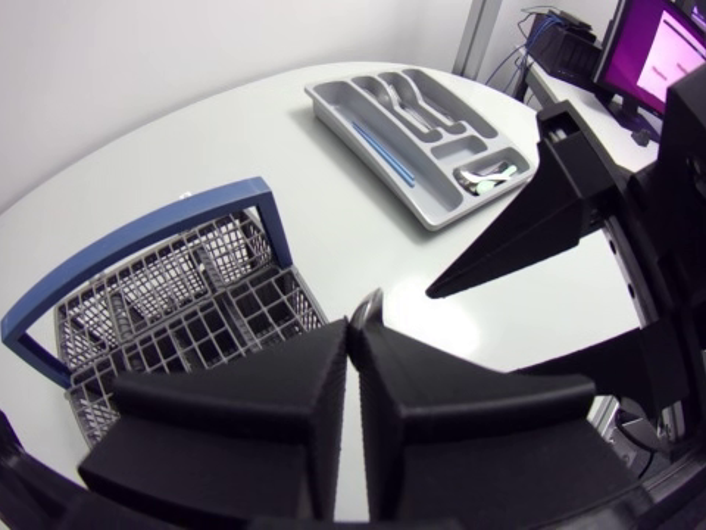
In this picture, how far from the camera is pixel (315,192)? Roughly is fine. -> 475 mm
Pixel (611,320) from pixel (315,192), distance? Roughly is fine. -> 504 mm
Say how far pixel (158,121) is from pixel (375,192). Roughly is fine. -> 466 mm
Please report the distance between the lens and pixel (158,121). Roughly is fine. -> 543 mm
